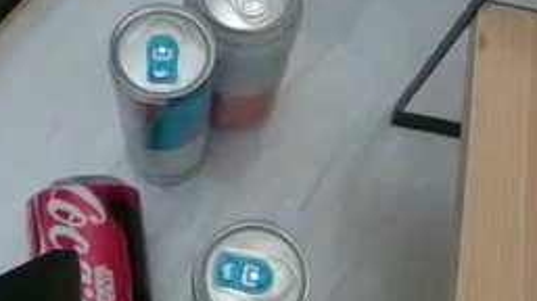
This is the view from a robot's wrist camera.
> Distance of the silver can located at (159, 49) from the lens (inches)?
12.8in
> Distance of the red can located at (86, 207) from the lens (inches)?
14.4in
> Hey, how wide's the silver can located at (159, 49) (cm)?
4.5cm
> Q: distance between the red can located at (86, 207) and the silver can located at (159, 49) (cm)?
9.9cm
